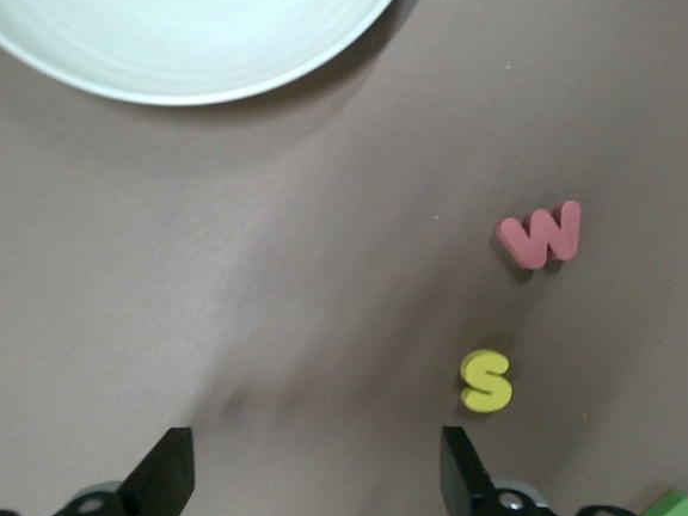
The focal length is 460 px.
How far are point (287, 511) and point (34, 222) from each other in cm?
16.0

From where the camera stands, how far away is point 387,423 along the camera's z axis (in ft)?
0.645

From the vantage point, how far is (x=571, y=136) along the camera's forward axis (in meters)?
0.202

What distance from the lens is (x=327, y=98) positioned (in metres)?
0.196

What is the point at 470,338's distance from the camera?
0.652ft

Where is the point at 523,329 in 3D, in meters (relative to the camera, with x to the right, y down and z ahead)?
(0.078, 0.031, 0.200)

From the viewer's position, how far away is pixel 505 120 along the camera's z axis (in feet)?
0.658

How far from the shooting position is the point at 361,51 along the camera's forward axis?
197mm

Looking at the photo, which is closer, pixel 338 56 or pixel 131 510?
pixel 131 510

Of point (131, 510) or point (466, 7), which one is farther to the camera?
point (466, 7)

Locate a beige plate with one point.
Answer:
[189,34]

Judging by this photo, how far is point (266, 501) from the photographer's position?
0.635 ft

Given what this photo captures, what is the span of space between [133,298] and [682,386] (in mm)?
243

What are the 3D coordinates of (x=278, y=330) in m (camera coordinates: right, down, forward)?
(-0.027, 0.030, 0.195)

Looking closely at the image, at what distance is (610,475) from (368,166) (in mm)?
174

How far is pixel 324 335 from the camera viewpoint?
19.6 centimetres

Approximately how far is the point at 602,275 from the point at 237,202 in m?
0.162
